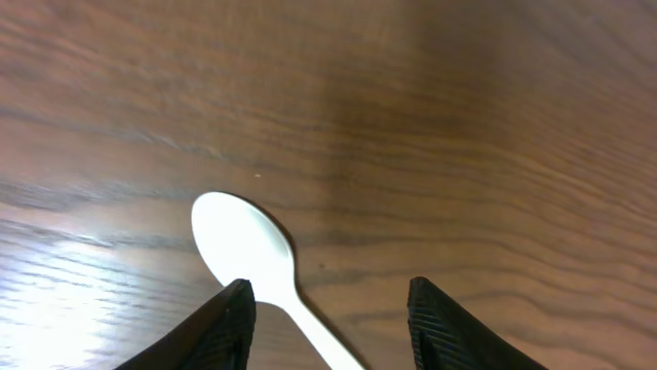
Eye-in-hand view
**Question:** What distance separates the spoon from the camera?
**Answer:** 168 mm

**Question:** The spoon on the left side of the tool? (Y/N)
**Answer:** Y

